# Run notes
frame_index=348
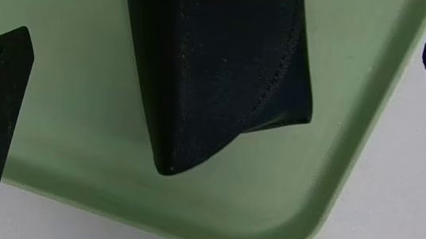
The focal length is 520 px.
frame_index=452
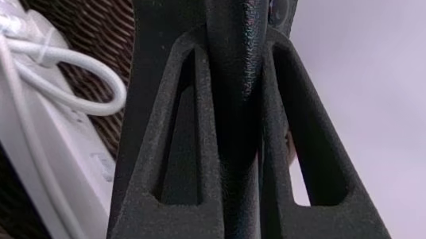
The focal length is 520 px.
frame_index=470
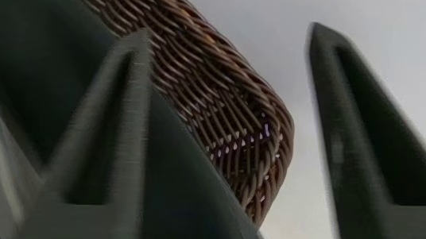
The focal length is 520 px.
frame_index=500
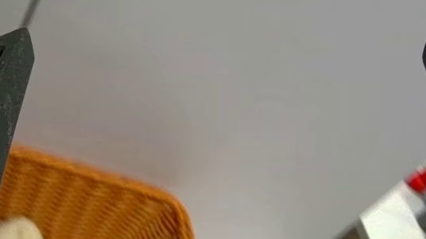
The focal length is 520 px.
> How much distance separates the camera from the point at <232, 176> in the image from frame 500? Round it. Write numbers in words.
Fifty-two centimetres
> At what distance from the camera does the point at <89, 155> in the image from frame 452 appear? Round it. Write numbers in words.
Twenty-five centimetres
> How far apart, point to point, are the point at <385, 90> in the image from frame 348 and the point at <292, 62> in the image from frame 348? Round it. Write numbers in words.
Six centimetres
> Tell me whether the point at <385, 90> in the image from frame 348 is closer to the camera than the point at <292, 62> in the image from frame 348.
No
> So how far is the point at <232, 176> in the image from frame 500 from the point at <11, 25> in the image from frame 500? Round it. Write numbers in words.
Twenty-six centimetres
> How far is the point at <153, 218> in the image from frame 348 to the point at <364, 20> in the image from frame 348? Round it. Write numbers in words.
Fourteen centimetres
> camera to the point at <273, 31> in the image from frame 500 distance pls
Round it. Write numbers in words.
Forty centimetres
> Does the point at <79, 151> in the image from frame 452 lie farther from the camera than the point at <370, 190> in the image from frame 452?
No
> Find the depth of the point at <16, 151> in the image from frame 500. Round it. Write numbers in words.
Forty-six centimetres
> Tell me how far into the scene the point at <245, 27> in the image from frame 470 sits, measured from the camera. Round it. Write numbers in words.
Thirty centimetres
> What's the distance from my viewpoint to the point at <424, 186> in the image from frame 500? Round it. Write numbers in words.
Ninety-eight centimetres
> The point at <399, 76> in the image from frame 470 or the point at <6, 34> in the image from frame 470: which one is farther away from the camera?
The point at <399, 76> in the image from frame 470
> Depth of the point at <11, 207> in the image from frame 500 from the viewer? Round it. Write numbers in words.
Forty-eight centimetres
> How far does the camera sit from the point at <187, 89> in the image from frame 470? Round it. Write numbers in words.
Thirty-one centimetres
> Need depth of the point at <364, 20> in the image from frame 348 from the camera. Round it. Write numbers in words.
Twenty-three centimetres
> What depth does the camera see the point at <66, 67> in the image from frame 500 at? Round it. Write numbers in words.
Forty-one centimetres
